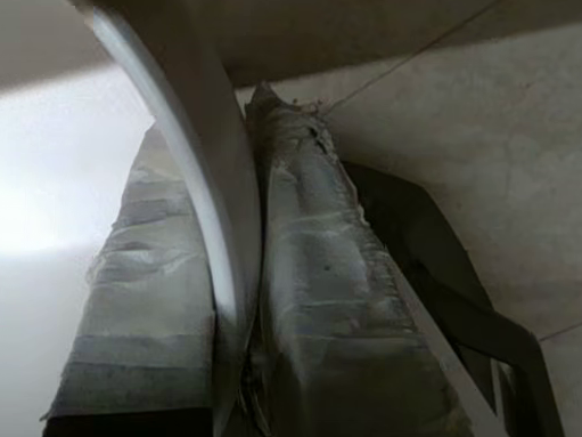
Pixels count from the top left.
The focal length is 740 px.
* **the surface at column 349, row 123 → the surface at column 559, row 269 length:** 26.1 cm
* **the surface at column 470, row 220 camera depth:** 78.8 cm
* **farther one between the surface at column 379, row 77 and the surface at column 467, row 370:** The surface at column 379, row 77
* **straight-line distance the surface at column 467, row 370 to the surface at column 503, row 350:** 3.0 cm
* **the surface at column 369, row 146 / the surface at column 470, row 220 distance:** 12.9 cm
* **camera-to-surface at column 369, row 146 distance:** 76.2 cm
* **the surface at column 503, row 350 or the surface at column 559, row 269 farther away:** The surface at column 559, row 269
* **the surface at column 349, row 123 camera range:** 75.2 cm
